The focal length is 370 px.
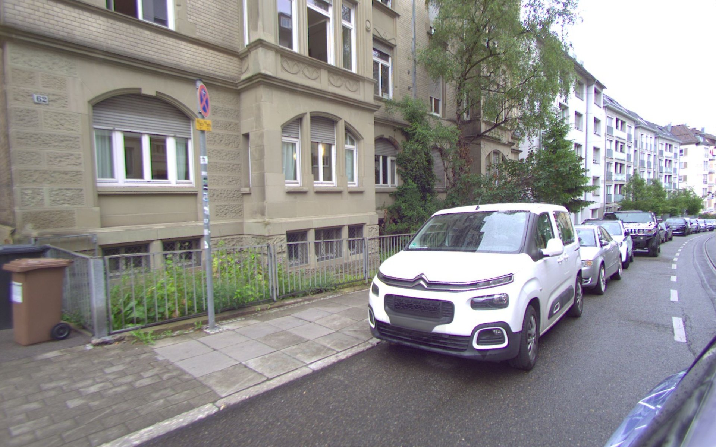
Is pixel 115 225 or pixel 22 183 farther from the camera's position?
pixel 115 225

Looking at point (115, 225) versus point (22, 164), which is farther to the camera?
point (115, 225)

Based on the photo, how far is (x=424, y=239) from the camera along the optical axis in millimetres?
5224

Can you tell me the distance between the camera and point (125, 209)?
7601 mm

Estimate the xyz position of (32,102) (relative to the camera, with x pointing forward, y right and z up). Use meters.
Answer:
(6.37, -5.53, 1.93)

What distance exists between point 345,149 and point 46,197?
7.00m

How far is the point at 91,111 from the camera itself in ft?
23.1

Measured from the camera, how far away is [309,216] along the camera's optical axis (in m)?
9.88

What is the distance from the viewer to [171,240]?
27.3 feet

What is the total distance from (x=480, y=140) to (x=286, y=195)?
12181mm

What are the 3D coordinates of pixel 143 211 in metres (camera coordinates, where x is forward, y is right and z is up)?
(7.87, -4.47, 0.17)

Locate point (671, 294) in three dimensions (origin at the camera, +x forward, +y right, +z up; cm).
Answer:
(744, 640, -146)

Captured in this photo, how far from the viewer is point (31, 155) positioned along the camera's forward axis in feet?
20.9

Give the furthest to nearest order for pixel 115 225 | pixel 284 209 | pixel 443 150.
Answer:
pixel 443 150 → pixel 284 209 → pixel 115 225

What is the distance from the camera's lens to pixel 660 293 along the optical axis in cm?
757

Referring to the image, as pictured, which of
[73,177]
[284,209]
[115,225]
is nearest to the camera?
[73,177]

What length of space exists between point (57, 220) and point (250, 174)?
4018mm

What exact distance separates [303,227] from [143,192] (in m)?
3.71

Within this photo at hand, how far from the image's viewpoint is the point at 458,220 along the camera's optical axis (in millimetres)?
5959

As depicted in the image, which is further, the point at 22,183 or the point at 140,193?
the point at 140,193

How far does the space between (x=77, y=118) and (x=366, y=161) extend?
7.24 meters

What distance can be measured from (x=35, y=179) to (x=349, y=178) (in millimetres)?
7577

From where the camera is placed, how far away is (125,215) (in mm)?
7584
